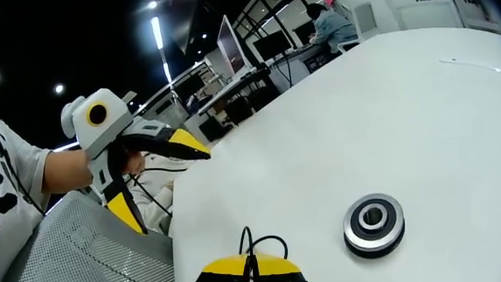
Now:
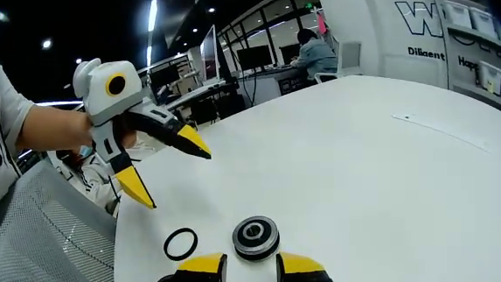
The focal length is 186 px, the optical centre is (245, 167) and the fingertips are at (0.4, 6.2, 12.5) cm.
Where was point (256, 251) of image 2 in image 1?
[379, 247]
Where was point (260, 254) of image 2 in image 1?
[384, 250]
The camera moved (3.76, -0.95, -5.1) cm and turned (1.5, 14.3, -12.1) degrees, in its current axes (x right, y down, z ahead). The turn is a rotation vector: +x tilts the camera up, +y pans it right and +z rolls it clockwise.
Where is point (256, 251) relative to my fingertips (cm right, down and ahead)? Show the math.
In image 1: (379, 247)
Lens distortion: too large to triangulate
Depth by eye ≈ 14.6 cm
Right of the camera ≈ 0.9 cm
Down from the camera ≈ 7.1 cm
From the fingertips = (right, down, depth) - fingertips = (0.9, 7.1, 14.6) - (0.4, 6.2, 12.5) = (0.5, 0.9, 2.1) cm
Between the fingers? no
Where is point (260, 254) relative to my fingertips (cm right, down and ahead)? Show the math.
In image 1: (384, 250)
Lens distortion: too large to triangulate
Depth by eye ≈ 14.7 cm
Right of the camera ≈ 1.3 cm
Down from the camera ≈ 7.5 cm
From the fingertips = (right, down, depth) - fingertips = (1.3, 7.5, 14.7) - (0.4, 6.2, 12.5) = (0.9, 1.3, 2.2) cm
Between the fingers? no
